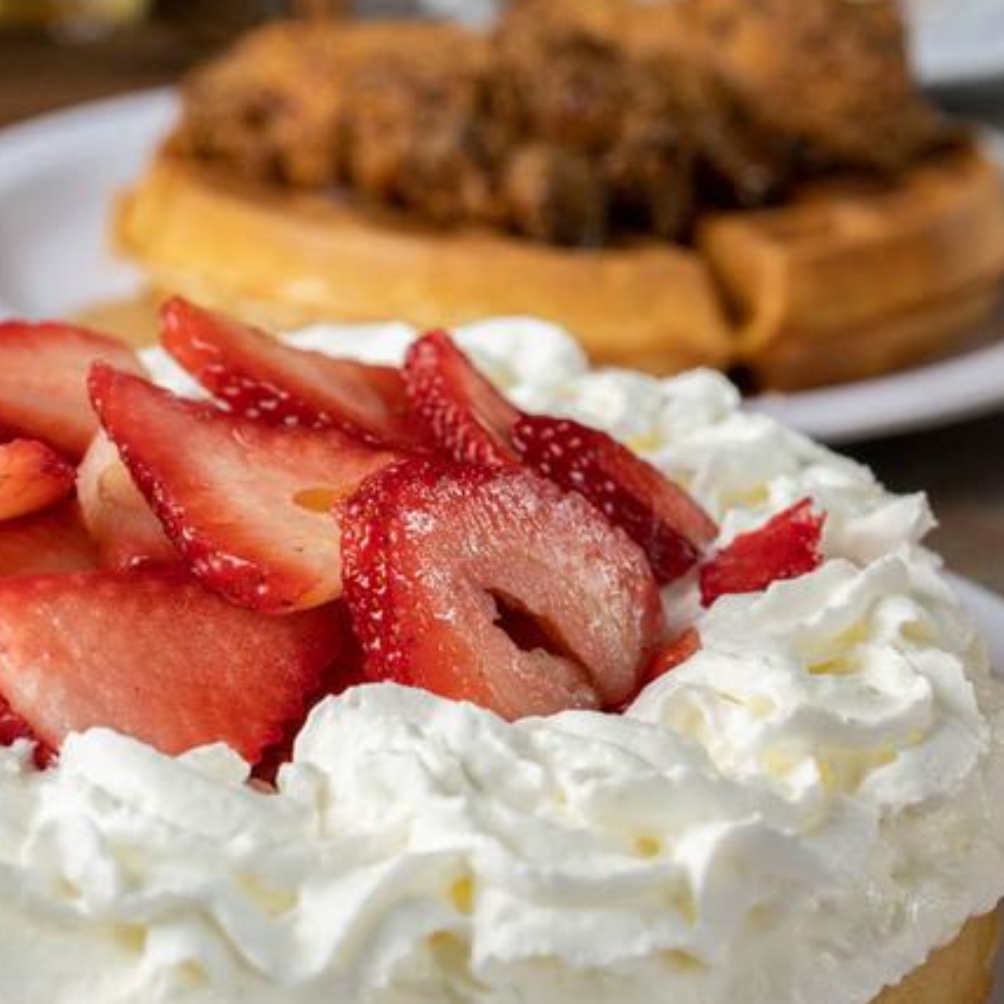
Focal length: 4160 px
Seen from the camera, the fried chicken lies at a depth of 77 cm.
The actual distance between the strawberry slice seen at (148, 660) and the fried chicken piece seen at (758, 69) is close to 31 cm.
Out of the strawberry slice seen at (148, 660) and the dessert plate seen at (85, 155), the one further from the camera is the dessert plate.
